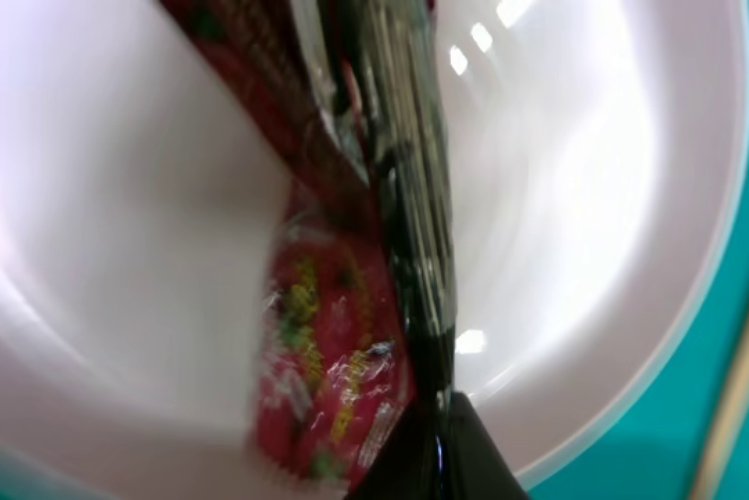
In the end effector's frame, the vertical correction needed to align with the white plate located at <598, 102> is 6cm up.
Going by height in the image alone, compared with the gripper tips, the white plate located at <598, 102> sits higher.
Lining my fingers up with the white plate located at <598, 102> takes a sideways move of 4cm to the right.
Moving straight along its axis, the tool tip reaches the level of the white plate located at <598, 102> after 4cm.
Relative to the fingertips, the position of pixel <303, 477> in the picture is lower.
